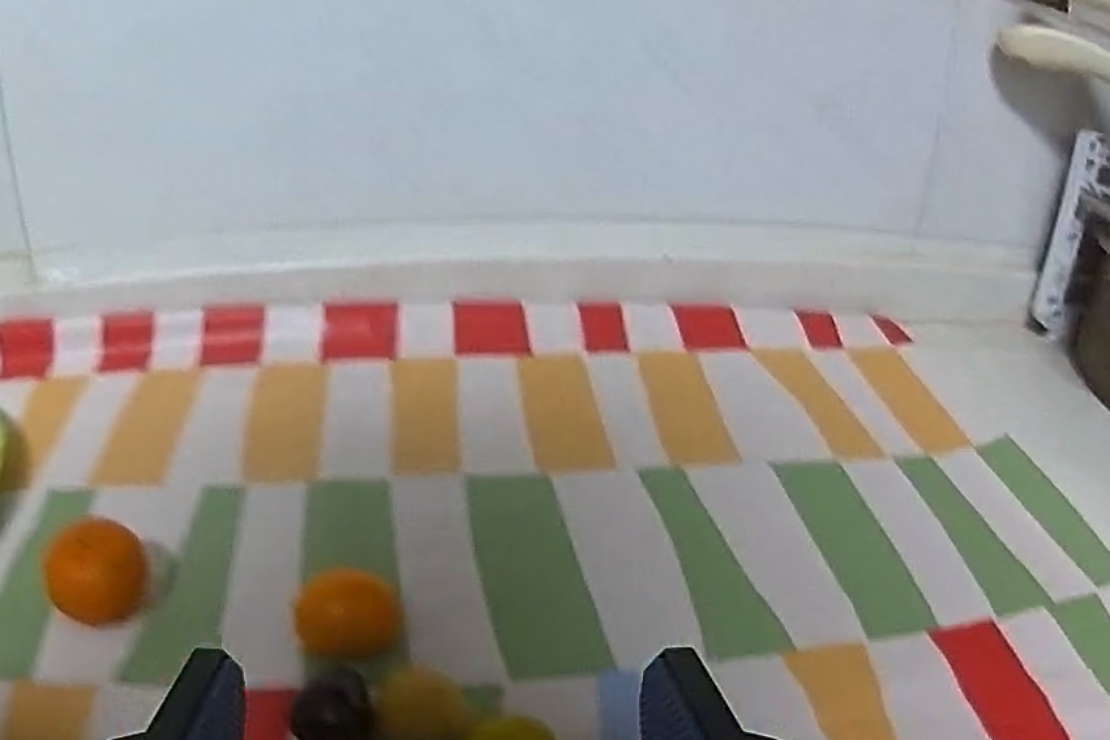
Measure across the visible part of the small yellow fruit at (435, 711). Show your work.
True span ≈ 2.9 cm
Opposite edges: (375, 711), (471, 711)
Apparent span = 471 − 375 = 96 px
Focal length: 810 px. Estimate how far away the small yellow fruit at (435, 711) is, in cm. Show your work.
Depth = focal length × true span / apparent span = 810 × 2.9 / 96 = 24.5 cm
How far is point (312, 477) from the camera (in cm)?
35.7
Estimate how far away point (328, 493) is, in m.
0.347
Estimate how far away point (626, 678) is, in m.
0.263
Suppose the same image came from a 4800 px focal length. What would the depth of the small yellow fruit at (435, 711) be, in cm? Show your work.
Depth = focal length × true span / apparent span = 4800 × 2.9 / 96 = 145.0 cm
